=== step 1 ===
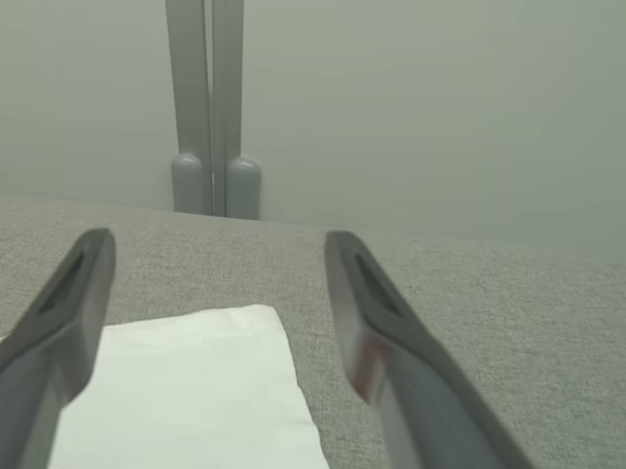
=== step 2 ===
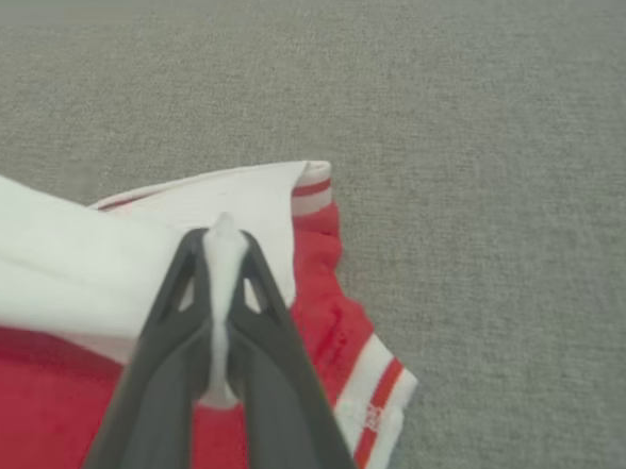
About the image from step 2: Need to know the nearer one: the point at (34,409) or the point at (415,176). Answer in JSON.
{"result": "point at (34,409)"}
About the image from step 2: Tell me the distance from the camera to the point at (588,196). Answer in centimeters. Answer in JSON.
{"result_cm": 19}
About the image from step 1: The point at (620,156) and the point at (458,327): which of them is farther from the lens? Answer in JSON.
{"result": "point at (620,156)"}
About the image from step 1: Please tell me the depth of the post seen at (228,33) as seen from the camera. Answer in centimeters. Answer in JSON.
{"result_cm": 52}
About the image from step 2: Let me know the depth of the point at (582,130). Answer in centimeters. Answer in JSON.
{"result_cm": 21}
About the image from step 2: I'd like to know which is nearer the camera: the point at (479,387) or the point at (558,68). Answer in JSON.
{"result": "point at (479,387)"}
